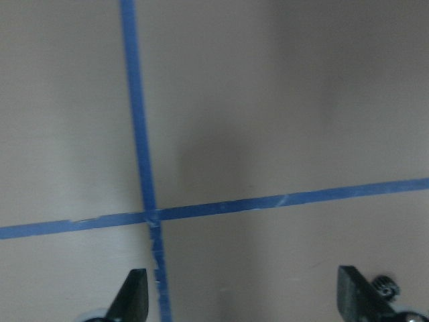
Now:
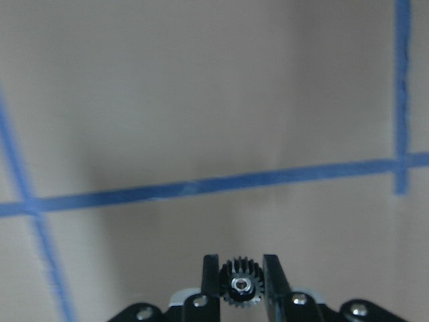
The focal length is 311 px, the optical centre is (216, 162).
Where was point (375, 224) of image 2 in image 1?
[411, 226]
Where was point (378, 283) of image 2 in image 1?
[412, 278]
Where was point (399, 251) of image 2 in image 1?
out of view
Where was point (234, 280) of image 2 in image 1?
on the gripper
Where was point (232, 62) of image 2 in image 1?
[298, 91]
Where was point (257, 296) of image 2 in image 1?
on the gripper
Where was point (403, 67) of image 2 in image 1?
out of view
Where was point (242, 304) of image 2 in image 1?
on the gripper
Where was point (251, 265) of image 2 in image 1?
on the gripper
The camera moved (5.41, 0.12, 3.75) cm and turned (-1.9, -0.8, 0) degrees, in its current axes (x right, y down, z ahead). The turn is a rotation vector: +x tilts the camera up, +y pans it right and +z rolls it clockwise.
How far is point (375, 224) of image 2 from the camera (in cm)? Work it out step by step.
Same point in image 1: (411, 226)
Lens distortion: small
Corrected for the turn = (411, 226) rotated by (1.9, 0.8, 0) degrees = (416, 216)
Shift in x = 416 - 375 = 41 px
Pixels from centre = 416 - 216 = 200 px
Depth = (focal length * move right - pixels from centre * move ahead) / shift = (311 * 5.41 - 200 * 3.75) / 41 = (1682.51 - 750) / 41 = 932.51 / 41 = 22.7 cm
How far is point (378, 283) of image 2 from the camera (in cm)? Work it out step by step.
Same point in image 1: (412, 278)
Lens distortion: small
Corrected for the turn = (412, 278) rotated by (1.9, 0.8, 0) degrees = (416, 267)
Shift in x = 416 - 378 = 38 px
Pixels from centre = 416 - 216 = 200 px
Depth = (focal length * move right - pixels from centre * move ahead) / shift = (311 * 5.41 - 200 * 3.75) / 38 = (1682.51 - 750) / 38 = 932.51 / 38 = 24.5 cm
